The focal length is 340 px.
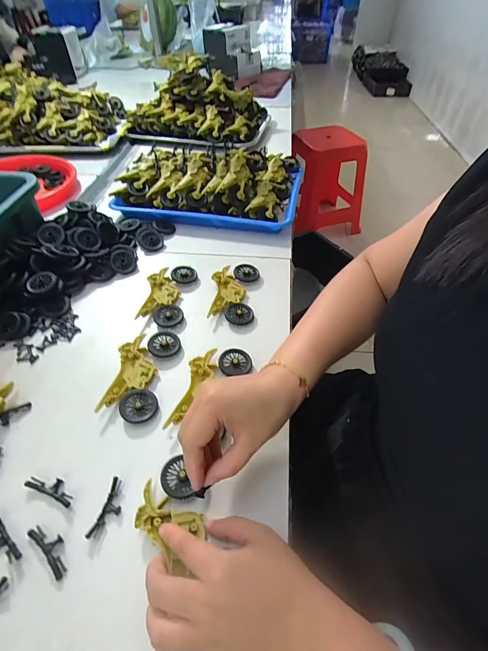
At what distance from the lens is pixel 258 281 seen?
1.636ft

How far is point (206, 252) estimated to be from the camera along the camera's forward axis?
55.8 cm

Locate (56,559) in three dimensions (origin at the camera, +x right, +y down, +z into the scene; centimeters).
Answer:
(-14.8, 18.5, 26.6)

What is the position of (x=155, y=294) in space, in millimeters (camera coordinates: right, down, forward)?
(-122, -42, 466)

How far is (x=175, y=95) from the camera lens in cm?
84.1

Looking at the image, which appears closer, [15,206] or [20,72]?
[15,206]

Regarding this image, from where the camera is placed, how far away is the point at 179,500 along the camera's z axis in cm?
29.0

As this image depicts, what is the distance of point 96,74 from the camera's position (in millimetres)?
1304

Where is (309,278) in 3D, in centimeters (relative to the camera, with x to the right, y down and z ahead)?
(30.2, -22.0, 156.2)

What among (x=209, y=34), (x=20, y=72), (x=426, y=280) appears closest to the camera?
(x=426, y=280)

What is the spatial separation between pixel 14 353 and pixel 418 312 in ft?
1.43

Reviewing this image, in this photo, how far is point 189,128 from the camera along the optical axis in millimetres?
829

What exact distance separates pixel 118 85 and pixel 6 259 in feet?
4.15

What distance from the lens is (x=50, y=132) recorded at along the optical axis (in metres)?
0.77

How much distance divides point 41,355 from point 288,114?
1.02 metres

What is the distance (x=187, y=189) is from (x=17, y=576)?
56.0cm

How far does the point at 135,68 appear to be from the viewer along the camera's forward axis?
1.29 meters

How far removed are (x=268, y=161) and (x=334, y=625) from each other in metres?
0.69

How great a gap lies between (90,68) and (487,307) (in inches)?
63.08

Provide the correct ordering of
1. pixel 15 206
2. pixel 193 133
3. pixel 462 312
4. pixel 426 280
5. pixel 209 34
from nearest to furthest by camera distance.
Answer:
pixel 462 312 → pixel 426 280 → pixel 15 206 → pixel 193 133 → pixel 209 34

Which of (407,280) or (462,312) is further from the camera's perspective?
(407,280)

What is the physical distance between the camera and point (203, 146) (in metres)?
0.84

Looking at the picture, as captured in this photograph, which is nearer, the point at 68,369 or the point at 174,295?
the point at 68,369
